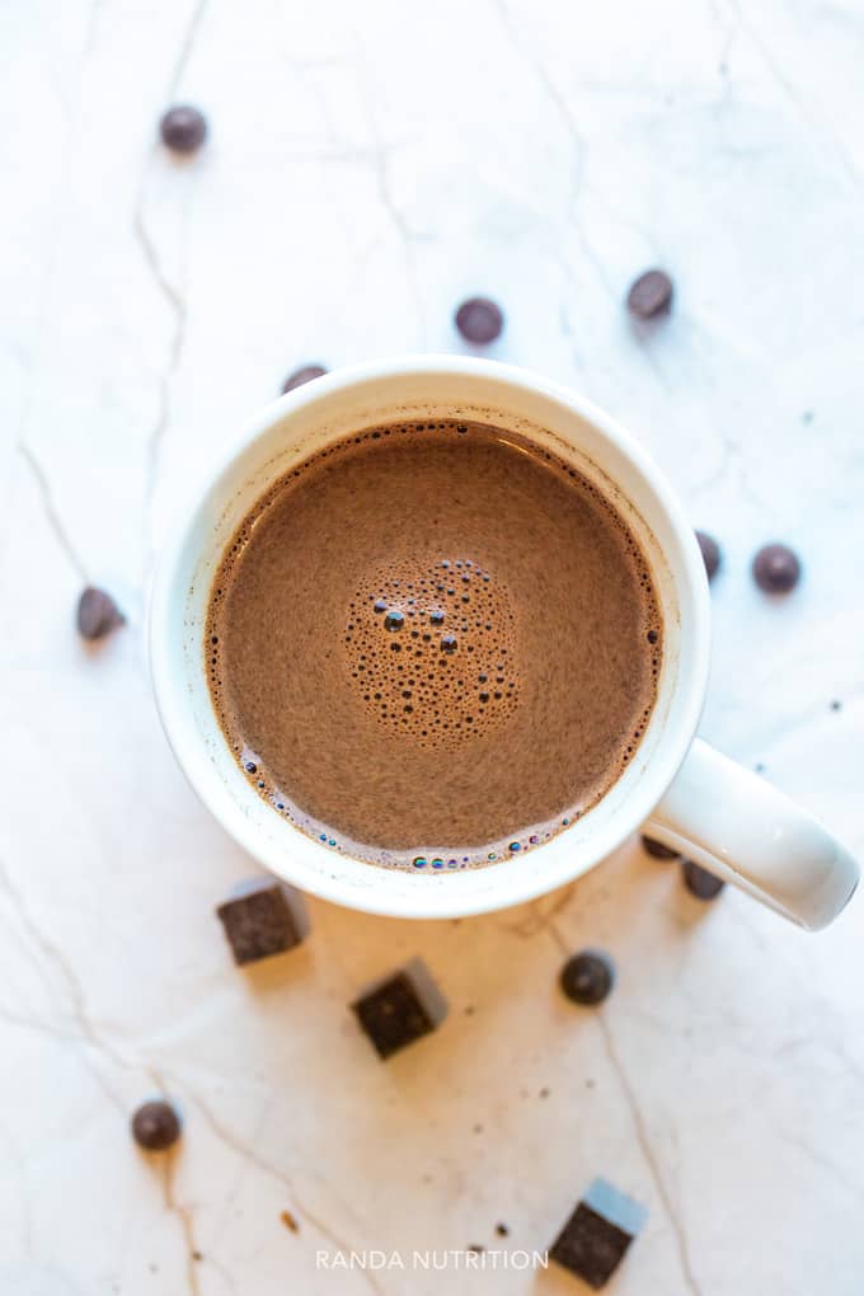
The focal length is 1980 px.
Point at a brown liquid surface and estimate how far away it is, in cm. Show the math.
Position in the image: (435, 644)
Opposite edges: (209, 671), (660, 621)
Size in the image = sqrt((660 - 209)**2 + (671 - 621)**2) = 454 px
Real size ~ 7.4 cm
Distance = focal length * real size / size in the image = 1980 * 7.4 / 454 = 32.3 cm
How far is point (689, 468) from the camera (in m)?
0.35
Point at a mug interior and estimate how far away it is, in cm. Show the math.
Position in the image: (426, 403)
Opposite edges: (271, 869), (574, 395)
Size in the image = sqrt((574 - 271)**2 + (869 - 395)**2) = 563 px
Real size ~ 8.6 cm
Distance = focal length * real size / size in the image = 1980 * 8.6 / 563 = 30.2 cm
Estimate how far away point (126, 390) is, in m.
0.35
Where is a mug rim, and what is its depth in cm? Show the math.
Position in the image: (657, 762)
Opposite edges: (210, 808), (665, 478)
Size in the image = sqrt((665 - 210)**2 + (808 - 478)**2) = 562 px
Real size ~ 8.4 cm
Distance = focal length * real size / size in the image = 1980 * 8.4 / 562 = 29.6 cm
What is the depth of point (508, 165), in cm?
35.7
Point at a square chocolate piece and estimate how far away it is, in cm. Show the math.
Position in the image: (599, 1234)
Opposite edges: (576, 1273), (623, 1192)
Size in the image = sqrt((623 - 576)**2 + (1273 - 1192)**2) = 94 px
Real size ~ 1.6 cm
Distance = focal length * real size / size in the image = 1980 * 1.6 / 94 = 33.7 cm
